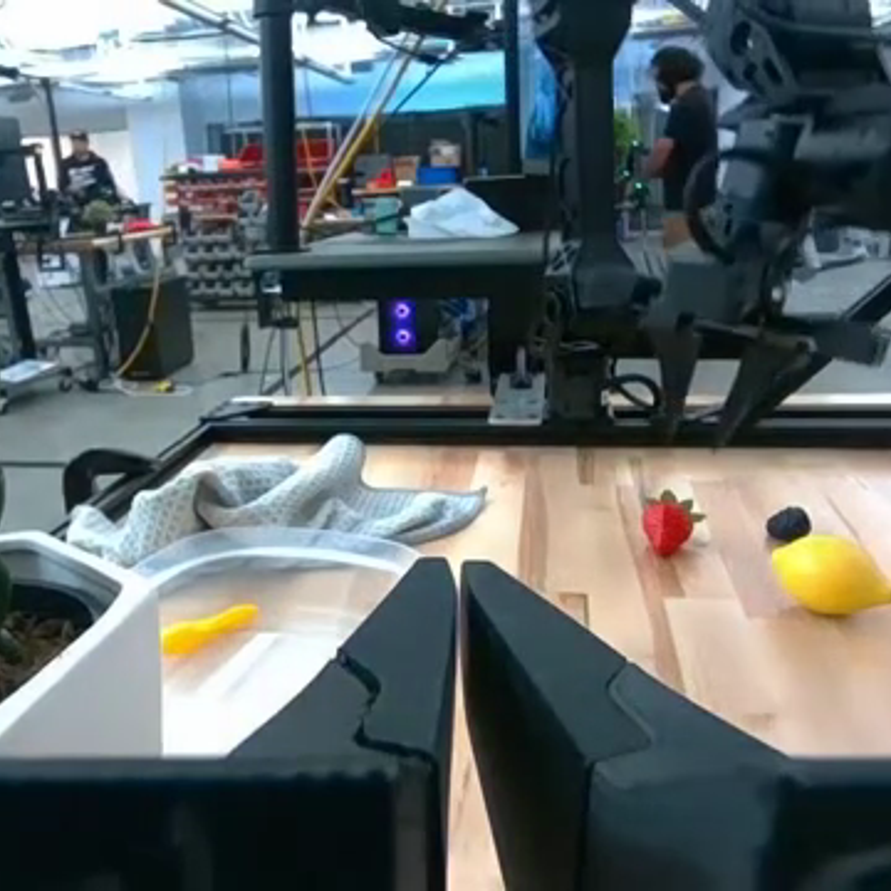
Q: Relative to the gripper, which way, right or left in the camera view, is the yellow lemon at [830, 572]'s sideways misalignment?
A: Right.
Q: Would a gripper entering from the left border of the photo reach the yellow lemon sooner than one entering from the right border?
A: No.
